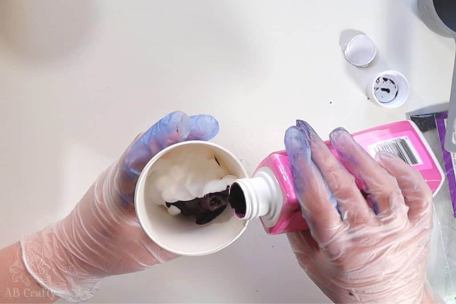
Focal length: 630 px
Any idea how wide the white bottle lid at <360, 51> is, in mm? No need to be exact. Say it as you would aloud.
Thirty-two millimetres.
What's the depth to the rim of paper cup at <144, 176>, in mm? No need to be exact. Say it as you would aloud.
Four hundred fifty-nine millimetres.
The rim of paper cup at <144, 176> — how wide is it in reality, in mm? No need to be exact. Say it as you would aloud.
Eighty-three millimetres.
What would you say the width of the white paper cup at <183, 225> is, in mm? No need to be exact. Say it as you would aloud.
Eighty-five millimetres.
